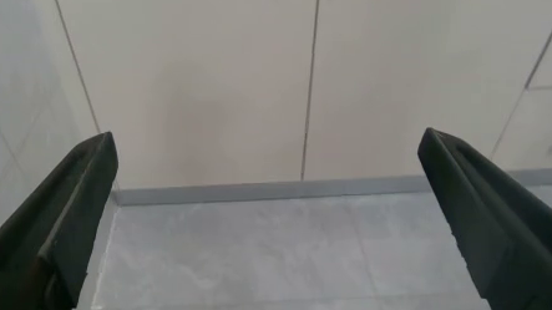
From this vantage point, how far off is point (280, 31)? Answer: 69.3 cm.
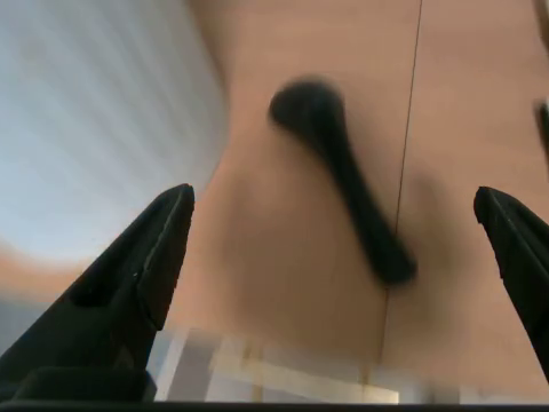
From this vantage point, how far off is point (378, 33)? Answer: 30.4 cm.
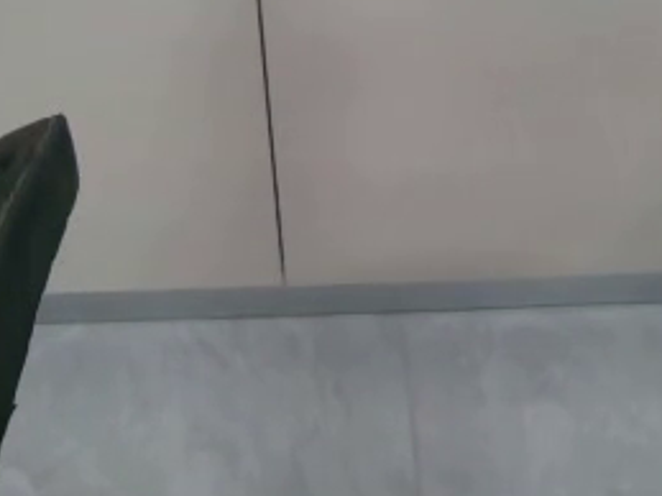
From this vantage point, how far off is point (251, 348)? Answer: 93.9 cm.
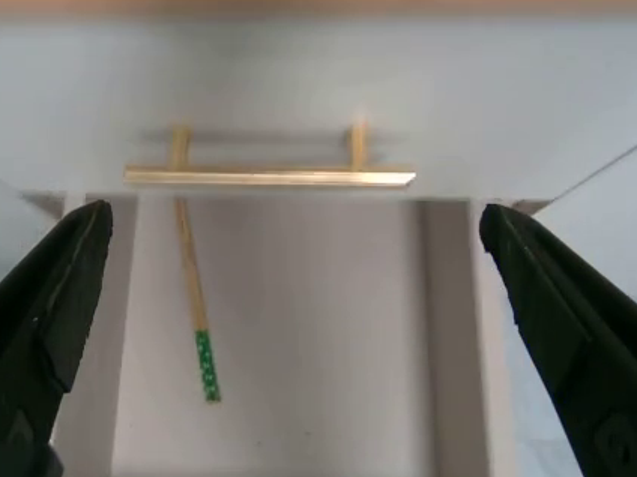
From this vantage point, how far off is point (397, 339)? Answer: 54.0 cm.
